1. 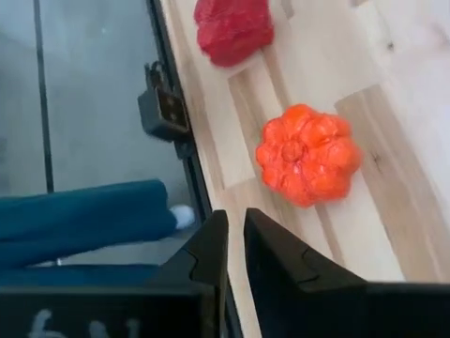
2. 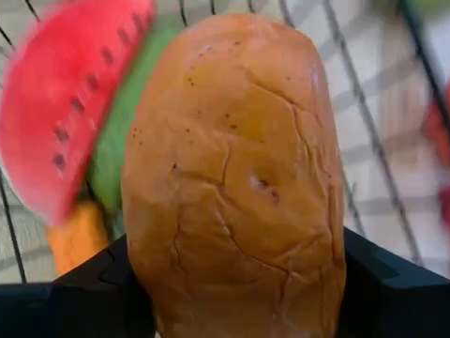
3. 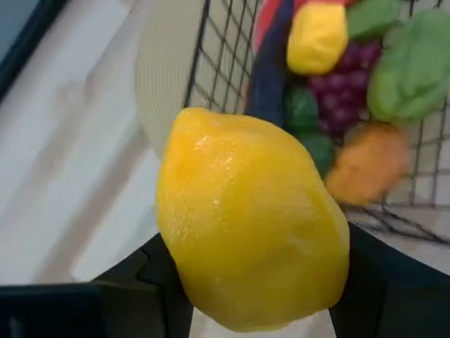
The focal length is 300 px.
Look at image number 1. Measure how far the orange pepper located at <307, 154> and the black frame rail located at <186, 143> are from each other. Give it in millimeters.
155 mm
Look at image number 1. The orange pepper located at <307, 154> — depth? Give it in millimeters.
216 mm
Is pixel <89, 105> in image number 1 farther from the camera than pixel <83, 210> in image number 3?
yep
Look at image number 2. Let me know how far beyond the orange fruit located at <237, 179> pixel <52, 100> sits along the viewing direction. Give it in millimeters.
102 mm
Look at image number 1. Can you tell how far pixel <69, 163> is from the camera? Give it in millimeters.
1652 mm
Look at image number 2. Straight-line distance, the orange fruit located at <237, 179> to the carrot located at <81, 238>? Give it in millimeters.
144 mm
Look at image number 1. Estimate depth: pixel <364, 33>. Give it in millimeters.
265 mm
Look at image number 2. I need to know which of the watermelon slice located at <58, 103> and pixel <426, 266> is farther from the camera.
pixel <426, 266>
